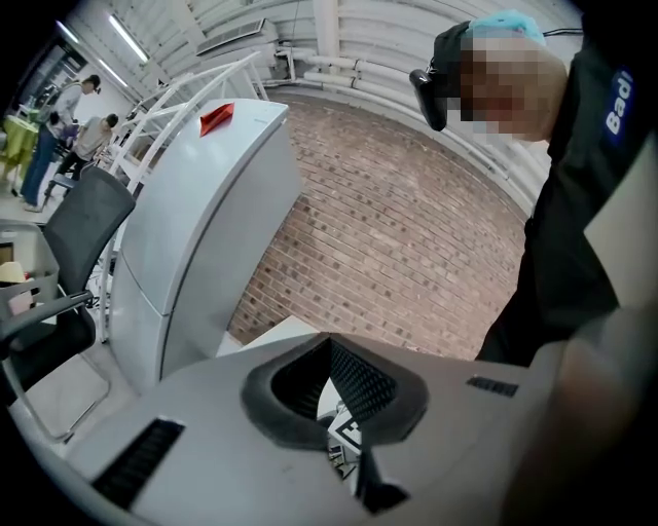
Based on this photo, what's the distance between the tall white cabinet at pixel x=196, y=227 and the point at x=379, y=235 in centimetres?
91.7 centimeters
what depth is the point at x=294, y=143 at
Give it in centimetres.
106.3 centimeters
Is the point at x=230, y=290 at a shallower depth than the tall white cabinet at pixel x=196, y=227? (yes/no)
no
